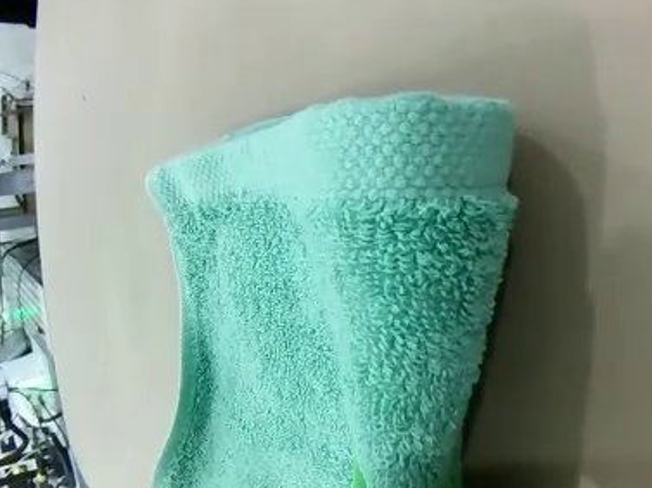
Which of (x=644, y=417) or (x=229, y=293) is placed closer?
(x=644, y=417)

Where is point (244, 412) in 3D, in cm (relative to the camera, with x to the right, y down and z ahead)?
(-3.0, 5.9, 21.6)

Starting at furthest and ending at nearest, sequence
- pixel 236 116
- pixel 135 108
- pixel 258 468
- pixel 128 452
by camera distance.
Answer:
1. pixel 128 452
2. pixel 135 108
3. pixel 236 116
4. pixel 258 468

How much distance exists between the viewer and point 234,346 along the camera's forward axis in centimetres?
21.5

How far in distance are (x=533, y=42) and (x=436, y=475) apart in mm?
97

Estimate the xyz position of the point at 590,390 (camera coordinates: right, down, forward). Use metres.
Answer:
(0.059, 0.033, 0.129)

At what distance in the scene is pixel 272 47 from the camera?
22.1 centimetres

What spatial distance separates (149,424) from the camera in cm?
39.8

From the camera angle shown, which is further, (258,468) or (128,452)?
(128,452)

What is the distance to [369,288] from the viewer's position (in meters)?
0.117

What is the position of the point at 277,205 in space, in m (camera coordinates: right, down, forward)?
(-0.014, -0.011, 0.181)

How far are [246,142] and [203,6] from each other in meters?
0.107

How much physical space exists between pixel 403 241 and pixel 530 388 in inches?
2.32

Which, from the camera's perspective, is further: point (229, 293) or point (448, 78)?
point (229, 293)

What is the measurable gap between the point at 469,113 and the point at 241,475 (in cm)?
16.5

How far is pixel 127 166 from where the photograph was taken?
365mm

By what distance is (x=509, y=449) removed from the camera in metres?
0.150

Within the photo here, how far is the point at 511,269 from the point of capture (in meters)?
0.146

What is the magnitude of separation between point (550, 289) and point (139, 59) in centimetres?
27.8

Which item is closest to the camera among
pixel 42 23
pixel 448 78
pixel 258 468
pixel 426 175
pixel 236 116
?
pixel 426 175

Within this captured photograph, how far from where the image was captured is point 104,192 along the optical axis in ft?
1.347

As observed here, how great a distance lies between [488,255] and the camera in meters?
0.113

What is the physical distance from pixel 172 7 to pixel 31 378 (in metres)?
1.514
